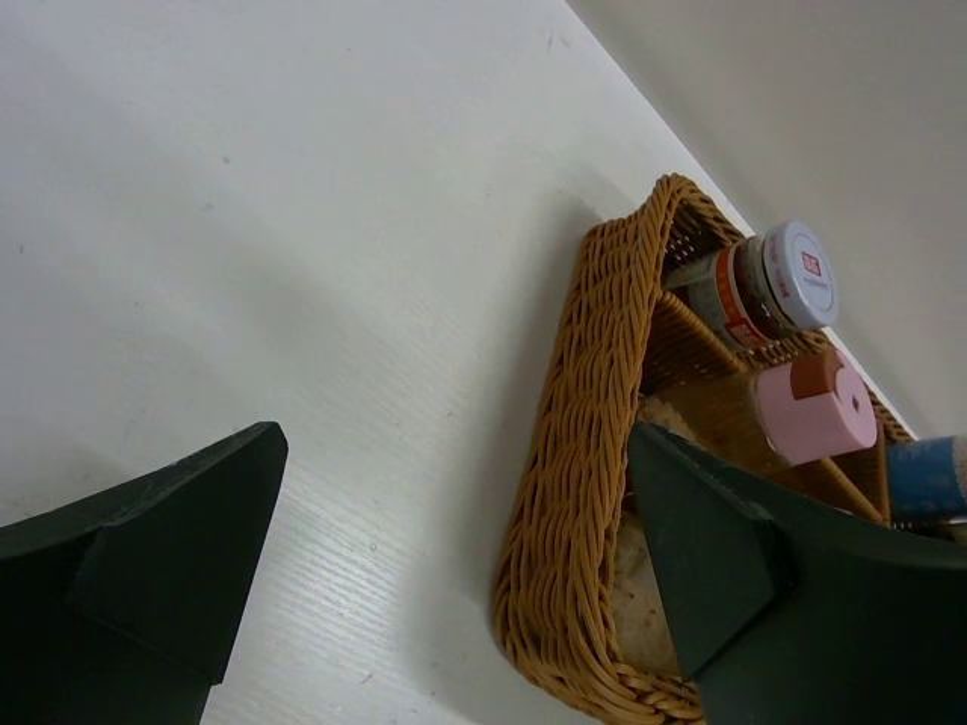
lateral offset of the wicker basket at (x=626, y=331) from the gripper fingers?
Answer:
Right: 2.9 inches.
how far do the fingers have to go forward to get to the wicker basket at (x=626, y=331)
Answer:
4.0 inches.
